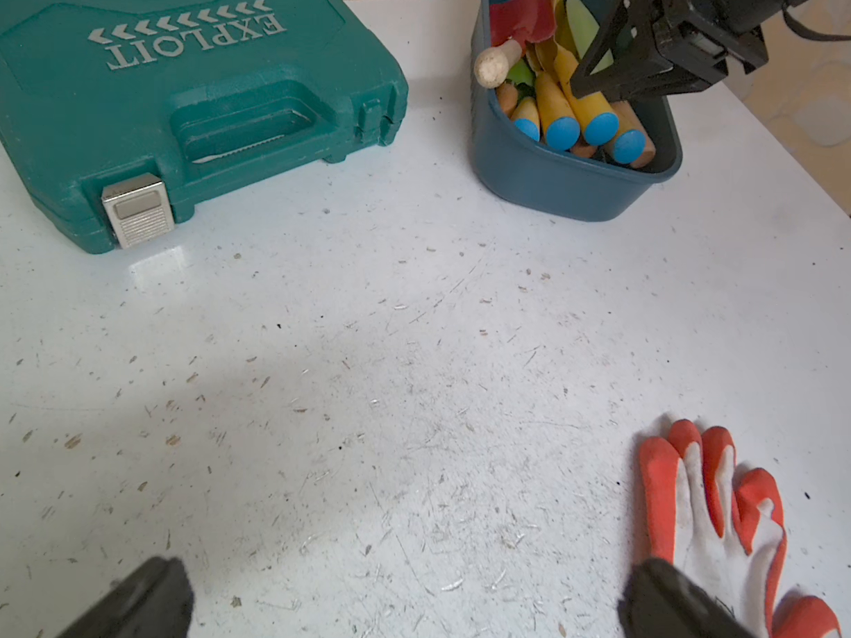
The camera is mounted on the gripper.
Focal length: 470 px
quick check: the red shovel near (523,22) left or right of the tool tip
Right.

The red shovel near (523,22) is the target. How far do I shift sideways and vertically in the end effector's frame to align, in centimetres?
Right by 10.1 centimetres, up by 12.0 centimetres.

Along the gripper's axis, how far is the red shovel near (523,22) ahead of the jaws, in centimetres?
40.6 centimetres.

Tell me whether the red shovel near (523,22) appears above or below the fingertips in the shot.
Above.

